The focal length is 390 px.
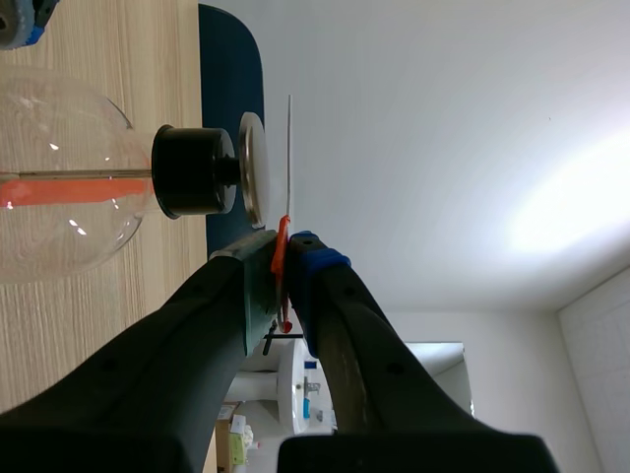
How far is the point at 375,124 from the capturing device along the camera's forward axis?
1.244 m

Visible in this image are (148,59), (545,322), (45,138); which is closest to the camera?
(45,138)

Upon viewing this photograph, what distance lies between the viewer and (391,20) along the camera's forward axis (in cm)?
97.0

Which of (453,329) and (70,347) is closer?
(70,347)

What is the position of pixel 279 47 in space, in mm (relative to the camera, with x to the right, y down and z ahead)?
(-113, -503, 1032)

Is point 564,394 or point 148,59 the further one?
point 564,394

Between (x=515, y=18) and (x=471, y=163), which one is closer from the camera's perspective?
(x=515, y=18)

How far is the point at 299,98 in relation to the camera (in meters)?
1.163

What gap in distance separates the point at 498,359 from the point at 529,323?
0.340 meters

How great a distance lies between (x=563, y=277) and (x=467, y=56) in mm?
1637

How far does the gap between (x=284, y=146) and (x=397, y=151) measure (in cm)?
38.9

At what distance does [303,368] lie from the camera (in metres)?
2.406

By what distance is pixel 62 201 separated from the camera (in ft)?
0.455

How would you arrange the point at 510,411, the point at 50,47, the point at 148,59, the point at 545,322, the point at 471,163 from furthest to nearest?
the point at 545,322 > the point at 510,411 > the point at 471,163 > the point at 148,59 > the point at 50,47

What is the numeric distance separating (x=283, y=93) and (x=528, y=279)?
5.872ft

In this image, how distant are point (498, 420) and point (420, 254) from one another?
124.8 cm

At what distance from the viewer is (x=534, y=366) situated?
245.9 centimetres

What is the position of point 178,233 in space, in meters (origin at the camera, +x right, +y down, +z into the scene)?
(-0.171, -0.001, 0.461)

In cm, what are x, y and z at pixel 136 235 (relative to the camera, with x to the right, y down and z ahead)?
(-17.3, 0.1, 35.9)

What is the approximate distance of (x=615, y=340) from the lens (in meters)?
2.077

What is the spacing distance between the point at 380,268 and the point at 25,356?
1.930 metres

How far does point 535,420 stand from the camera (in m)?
2.313

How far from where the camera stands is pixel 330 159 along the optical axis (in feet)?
4.510
